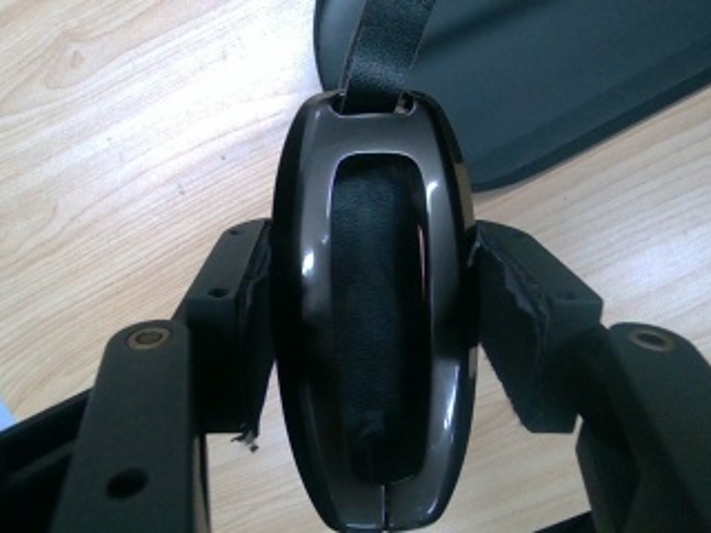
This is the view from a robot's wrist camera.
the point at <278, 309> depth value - 10.3 centimeters.
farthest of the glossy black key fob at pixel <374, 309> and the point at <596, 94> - The point at <596, 94>.
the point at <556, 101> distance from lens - 26.8 centimeters.
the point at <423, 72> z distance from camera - 26.5 centimeters.
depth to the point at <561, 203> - 28.2 centimeters.
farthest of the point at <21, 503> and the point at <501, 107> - The point at <501, 107>.
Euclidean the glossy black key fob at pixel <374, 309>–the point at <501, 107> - 20.9 centimeters.
